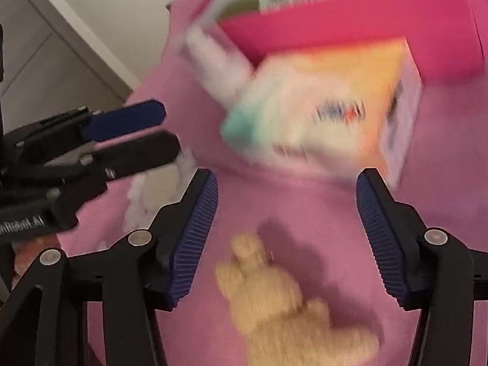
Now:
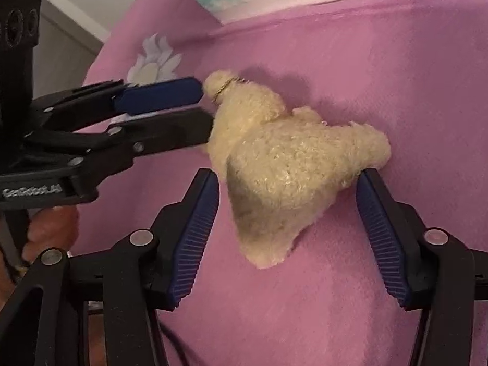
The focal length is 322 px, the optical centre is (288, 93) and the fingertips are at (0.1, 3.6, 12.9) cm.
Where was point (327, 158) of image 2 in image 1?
out of view
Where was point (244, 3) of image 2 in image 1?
[275, 161]
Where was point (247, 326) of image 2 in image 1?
out of view
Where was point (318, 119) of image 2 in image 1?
[326, 319]
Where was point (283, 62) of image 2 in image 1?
[305, 231]
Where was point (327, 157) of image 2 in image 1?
out of view
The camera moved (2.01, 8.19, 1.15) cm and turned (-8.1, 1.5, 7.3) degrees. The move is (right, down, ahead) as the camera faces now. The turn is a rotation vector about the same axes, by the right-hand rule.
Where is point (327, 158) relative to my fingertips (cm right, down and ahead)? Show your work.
In image 1: out of view, so can't triangulate
Depth ≈ 11.4 cm
Right of the camera = (x - centre x) × depth / focal length = (327 - 288) × 11.4 / 322 = 1.4 cm
Down from the camera = (y - centre y) × depth / focal length = (158 - 93) × 11.4 / 322 = 2.3 cm
From the fingertips = (right, down, depth) - fingertips = (1.4, 2.3, 11.4) - (0.1, 3.6, 12.9) = (1.3, -1.3, -1.5) cm
Would the fingertips close on that exact spot? maybe
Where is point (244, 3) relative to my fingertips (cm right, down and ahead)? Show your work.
In image 1: (275, 161)
Lens distortion: small
With the camera's turn undone = (275, 161) rotated by (8.1, -1.5, -7.3) degrees = (273, 116)
Disparity in y = 116 - 3 = 113 px
Pixels from centre = 116 - 93 = 23 px
Depth = (focal length × move down - pixels from centre × move ahead) / disparity = (322 × 8.19 - 23 × 1.15) / 113 = (2637.18 - 26.45) / 113 = 2610.73 / 113 = 23.1 cm
Right of the camera ≈ -3.3 cm
Down from the camera ≈ -6.7 cm
From the fingertips = (right, down, depth) - fingertips = (-3.3, -6.7, 23.1) - (0.1, 3.6, 12.9) = (-3.4, -10.3, 10.2) cm
Would the fingertips close on that exact spot? no
